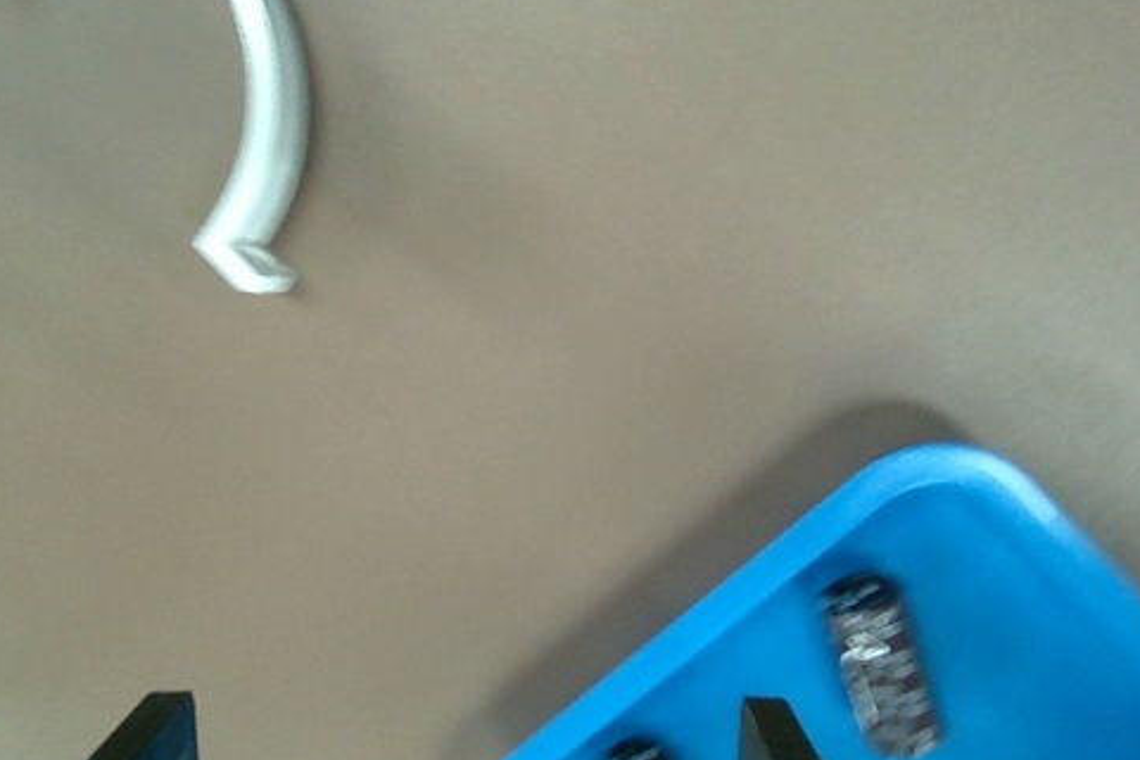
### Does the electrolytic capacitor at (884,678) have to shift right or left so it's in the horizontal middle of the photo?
left

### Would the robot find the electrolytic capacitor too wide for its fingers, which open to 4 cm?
no

